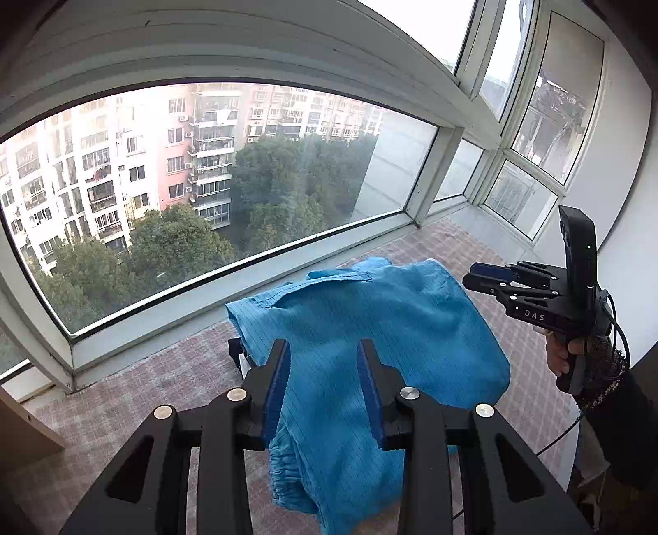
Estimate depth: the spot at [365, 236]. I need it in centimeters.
55.2cm

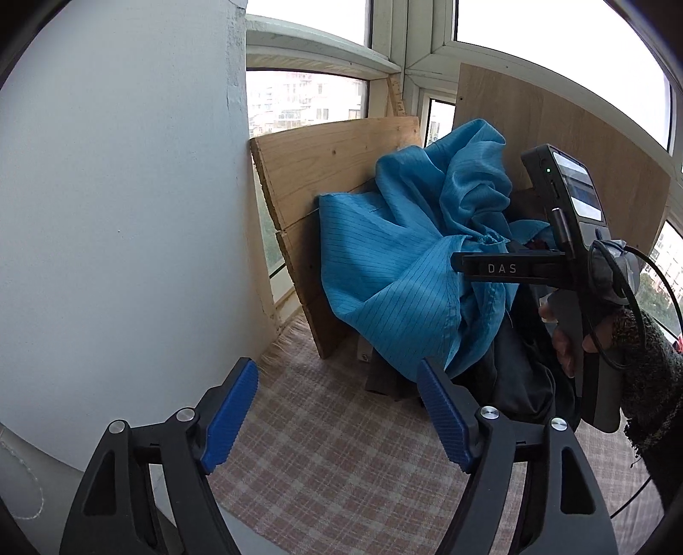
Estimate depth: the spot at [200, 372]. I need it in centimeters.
22.2cm

